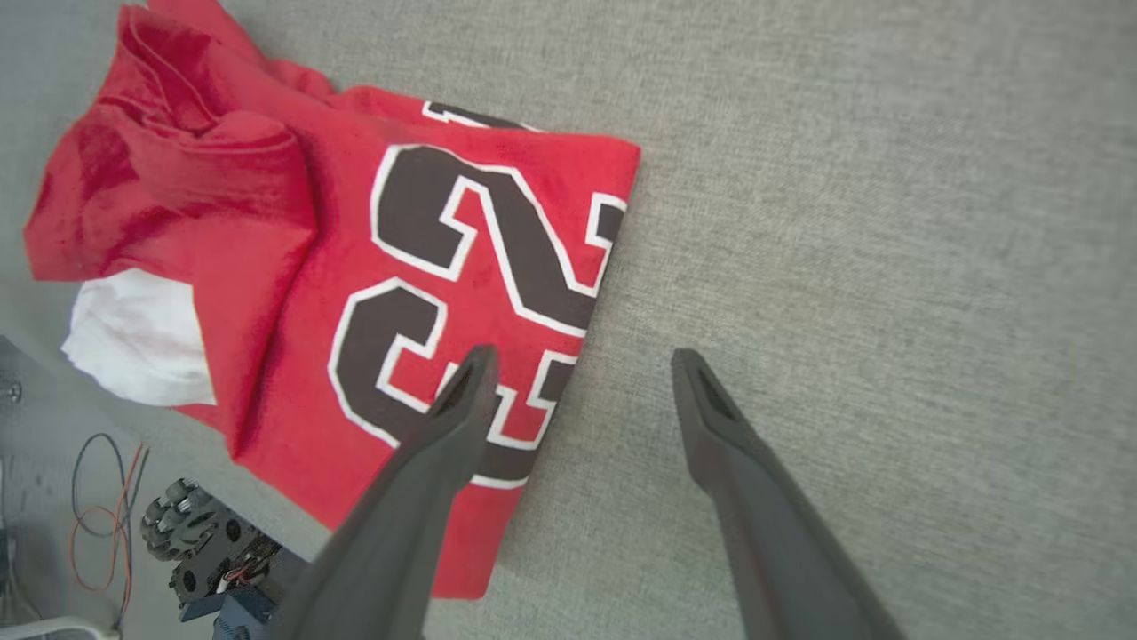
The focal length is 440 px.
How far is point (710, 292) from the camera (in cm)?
12.6
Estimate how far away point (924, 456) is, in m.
0.110
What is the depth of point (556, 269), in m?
0.120
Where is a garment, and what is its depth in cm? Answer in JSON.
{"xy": [385, 234], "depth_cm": 12.0}
